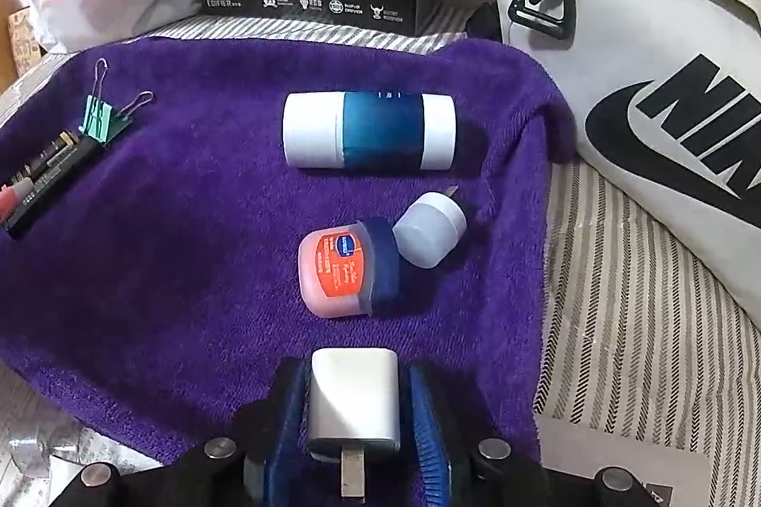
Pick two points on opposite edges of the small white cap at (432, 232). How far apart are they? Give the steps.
Real size ≈ 2.3 cm
Endpoints: (408, 208), (450, 251)
Size in pixels = √((450 - 408)² + (251 - 208)²) = 60 px
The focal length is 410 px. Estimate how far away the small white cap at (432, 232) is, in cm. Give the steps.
Depth = focal length · real size / size in pixels = 410 · 2.3 / 60 = 15.7 cm
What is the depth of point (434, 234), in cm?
15.0
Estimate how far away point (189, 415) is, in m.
0.134
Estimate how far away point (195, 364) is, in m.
0.145
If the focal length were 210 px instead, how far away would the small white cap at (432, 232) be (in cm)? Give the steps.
Depth = focal length · real size / size in pixels = 210 · 2.3 / 60 = 8.0 cm
